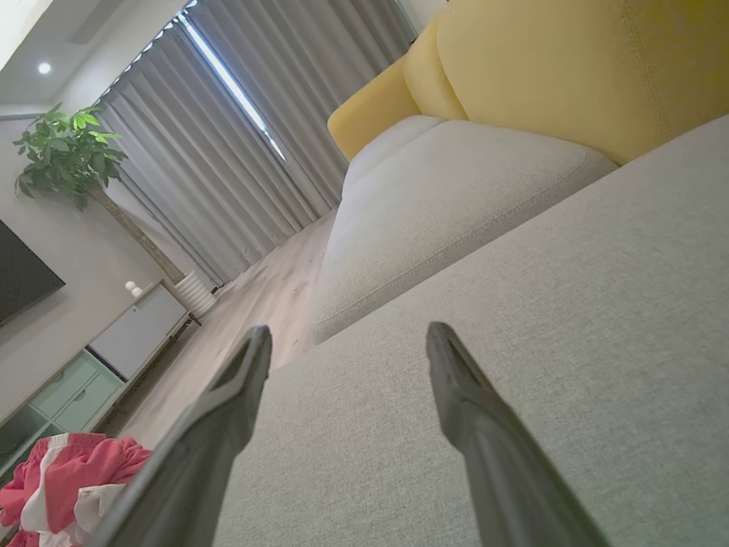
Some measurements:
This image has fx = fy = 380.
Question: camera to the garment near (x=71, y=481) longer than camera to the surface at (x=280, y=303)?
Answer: no

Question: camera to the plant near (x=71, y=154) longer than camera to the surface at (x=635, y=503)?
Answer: yes

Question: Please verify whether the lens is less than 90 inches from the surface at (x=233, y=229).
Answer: no

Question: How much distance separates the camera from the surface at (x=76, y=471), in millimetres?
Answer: approximately 354 millimetres

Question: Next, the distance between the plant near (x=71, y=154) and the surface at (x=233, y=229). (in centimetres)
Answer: approximately 147.9 centimetres

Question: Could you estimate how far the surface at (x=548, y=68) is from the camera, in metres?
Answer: approximately 0.663 metres

